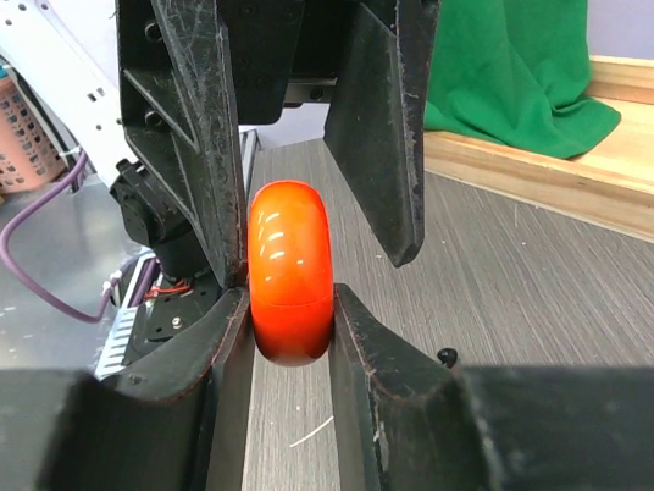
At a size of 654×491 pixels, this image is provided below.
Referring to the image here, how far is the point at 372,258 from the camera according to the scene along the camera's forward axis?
1.599 feet

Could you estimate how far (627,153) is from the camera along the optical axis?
515 mm

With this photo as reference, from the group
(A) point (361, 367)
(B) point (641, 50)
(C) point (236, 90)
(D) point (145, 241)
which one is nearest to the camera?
(A) point (361, 367)

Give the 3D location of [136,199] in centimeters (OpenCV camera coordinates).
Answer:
(-17.0, -4.1, 41.6)

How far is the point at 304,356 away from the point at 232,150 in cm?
5.5

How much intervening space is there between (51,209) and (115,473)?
30.97 inches

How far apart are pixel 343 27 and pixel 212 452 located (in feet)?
0.49

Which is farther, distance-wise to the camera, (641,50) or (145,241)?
(641,50)

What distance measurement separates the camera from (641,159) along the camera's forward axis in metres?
0.50

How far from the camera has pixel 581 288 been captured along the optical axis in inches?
16.02

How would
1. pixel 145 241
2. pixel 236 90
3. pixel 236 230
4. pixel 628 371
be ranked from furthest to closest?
pixel 145 241 → pixel 236 90 → pixel 236 230 → pixel 628 371

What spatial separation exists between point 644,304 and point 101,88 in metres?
0.48

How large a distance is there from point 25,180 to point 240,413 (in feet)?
2.64

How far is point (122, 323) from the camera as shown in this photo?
19.25 inches

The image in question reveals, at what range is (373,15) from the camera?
0.15 m

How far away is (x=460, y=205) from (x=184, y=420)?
0.49 metres

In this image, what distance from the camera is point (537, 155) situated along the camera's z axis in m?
0.47

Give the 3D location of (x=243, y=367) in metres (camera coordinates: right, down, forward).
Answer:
(-0.020, 0.029, 0.115)

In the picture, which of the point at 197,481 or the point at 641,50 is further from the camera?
the point at 641,50

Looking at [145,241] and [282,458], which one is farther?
[145,241]

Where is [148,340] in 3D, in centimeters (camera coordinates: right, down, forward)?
(-17.3, 9.2, 45.6)

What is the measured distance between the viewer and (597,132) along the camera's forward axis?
54.7 cm

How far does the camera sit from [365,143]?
0.16 m
